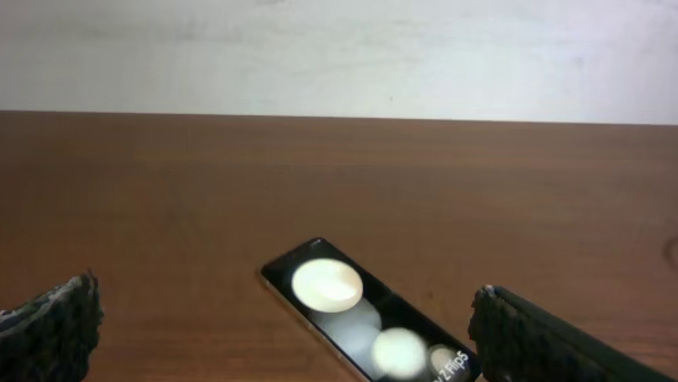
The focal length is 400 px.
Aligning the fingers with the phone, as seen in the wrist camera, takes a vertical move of 0.16m down.
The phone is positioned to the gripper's right.
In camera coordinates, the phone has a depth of 0.28m.
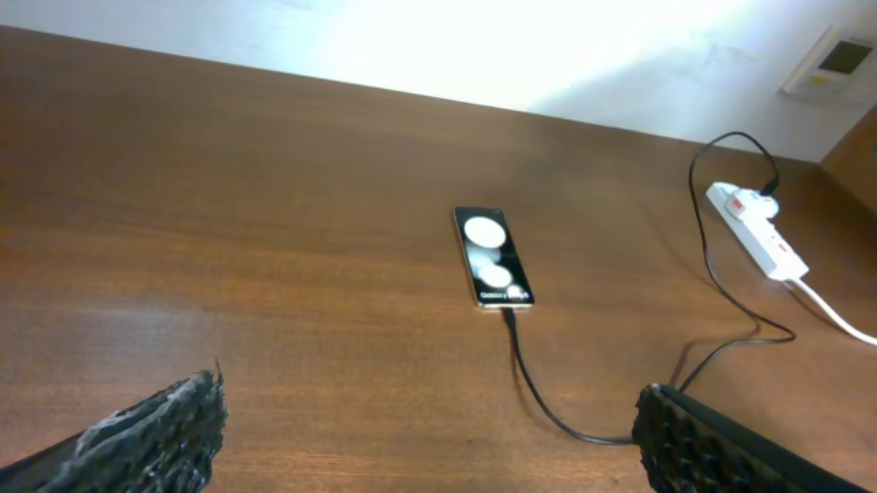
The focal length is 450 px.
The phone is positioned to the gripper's right.
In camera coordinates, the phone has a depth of 0.53m.
